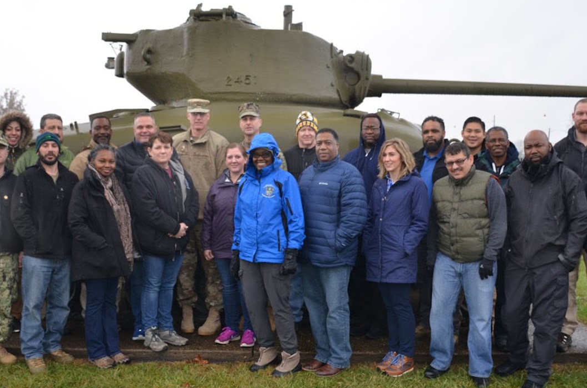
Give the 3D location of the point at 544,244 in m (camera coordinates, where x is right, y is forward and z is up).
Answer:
(2.01, 5.16, -0.41)

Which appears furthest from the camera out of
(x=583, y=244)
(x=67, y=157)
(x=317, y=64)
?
(x=317, y=64)

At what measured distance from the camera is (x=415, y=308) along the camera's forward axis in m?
6.56

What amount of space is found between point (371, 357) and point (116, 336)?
236 centimetres

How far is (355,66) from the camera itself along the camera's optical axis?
864 centimetres

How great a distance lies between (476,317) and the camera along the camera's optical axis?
527 cm

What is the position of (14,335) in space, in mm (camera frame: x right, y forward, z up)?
(-2833, 6338, -1434)

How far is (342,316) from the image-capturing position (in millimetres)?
5441

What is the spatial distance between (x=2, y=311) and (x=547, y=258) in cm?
471

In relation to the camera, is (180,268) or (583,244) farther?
(180,268)

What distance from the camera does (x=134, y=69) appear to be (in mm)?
8062

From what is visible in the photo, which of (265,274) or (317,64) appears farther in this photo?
(317,64)

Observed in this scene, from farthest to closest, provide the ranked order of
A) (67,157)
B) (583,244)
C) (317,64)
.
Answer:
(317,64) > (67,157) > (583,244)

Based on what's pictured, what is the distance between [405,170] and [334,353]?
5.57ft

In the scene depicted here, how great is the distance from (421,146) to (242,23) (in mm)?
2656

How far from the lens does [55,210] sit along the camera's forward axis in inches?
213

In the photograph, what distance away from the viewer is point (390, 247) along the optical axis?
5348 millimetres

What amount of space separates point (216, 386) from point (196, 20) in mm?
4440

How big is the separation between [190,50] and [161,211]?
2.67 m

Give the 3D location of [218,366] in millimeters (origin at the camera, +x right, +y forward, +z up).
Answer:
(-669, 5604, -1538)

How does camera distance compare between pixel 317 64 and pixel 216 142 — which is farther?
pixel 317 64

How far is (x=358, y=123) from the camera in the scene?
21.8ft

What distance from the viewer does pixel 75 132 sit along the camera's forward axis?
6.89 meters
